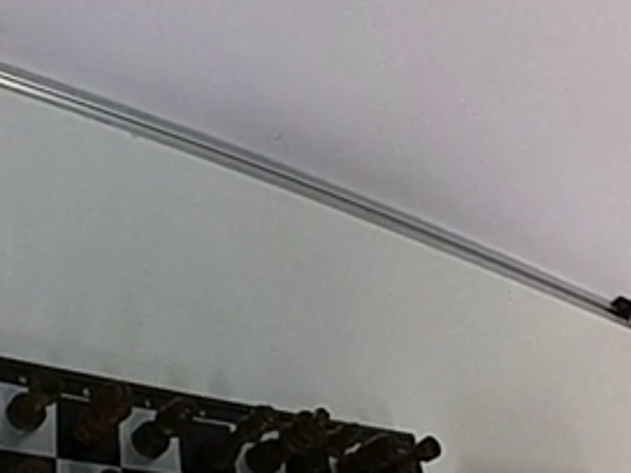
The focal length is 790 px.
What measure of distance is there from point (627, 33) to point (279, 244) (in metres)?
0.325

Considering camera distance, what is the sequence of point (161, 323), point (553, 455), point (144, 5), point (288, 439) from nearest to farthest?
1. point (288, 439)
2. point (161, 323)
3. point (144, 5)
4. point (553, 455)

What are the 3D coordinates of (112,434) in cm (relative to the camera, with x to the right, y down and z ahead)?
(-9.3, 9.1, 34.7)

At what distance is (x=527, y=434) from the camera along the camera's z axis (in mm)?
592

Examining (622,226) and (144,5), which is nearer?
(144,5)

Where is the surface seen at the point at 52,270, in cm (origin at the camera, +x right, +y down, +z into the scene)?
(-14.0, 1.7, 40.3)

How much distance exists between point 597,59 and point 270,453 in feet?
1.360

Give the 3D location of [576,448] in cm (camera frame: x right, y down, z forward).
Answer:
(22.3, 17.3, 62.5)

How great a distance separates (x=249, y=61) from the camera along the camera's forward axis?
0.548 meters

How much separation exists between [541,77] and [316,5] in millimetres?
201

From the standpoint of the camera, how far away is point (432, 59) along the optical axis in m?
0.575

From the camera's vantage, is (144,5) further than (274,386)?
Yes

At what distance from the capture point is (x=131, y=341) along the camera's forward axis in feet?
1.340

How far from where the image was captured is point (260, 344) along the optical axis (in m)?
0.468

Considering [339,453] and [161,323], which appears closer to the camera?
[339,453]

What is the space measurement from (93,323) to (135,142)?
156mm

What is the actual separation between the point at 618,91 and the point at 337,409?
1.211 feet

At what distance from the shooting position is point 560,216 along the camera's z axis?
0.753m

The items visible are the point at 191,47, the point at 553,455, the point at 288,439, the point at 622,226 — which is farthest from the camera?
the point at 622,226

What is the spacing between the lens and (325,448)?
0.401 meters

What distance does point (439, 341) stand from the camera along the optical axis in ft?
1.931

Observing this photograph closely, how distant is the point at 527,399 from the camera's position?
0.619 meters

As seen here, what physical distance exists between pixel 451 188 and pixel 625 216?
21.6 cm
